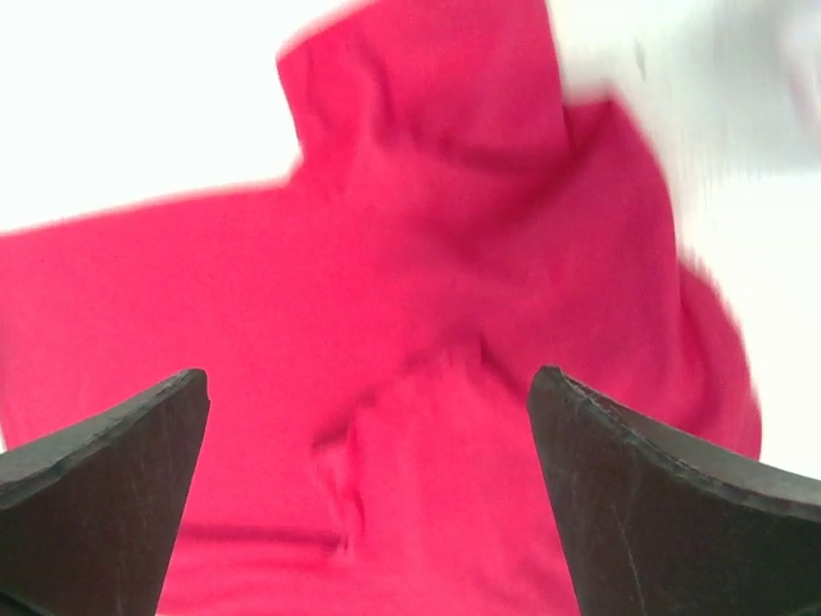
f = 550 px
* **hand lateral shift for the sleeve at 431,116 (cm):** 3.4 right
* **fingertip advance needed to reach the sleeve at 431,116 (cm):** 18.5
